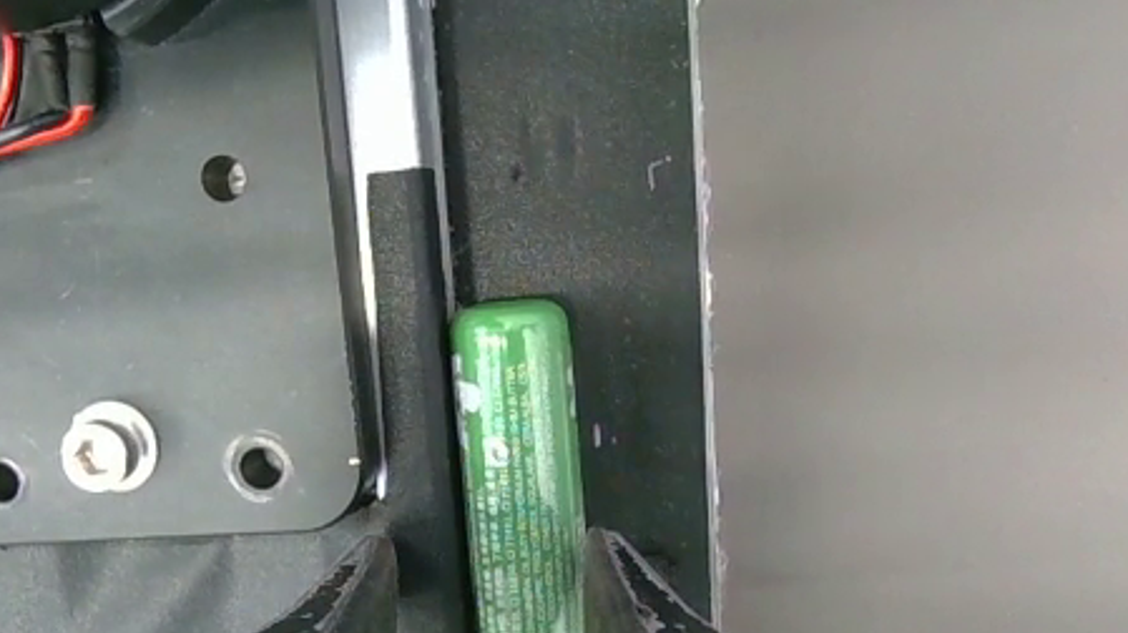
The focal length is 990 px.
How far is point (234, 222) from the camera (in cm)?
13.1
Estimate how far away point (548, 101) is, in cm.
15.0
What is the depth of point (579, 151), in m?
0.15
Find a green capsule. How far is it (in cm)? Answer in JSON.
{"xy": [511, 347], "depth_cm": 14.3}
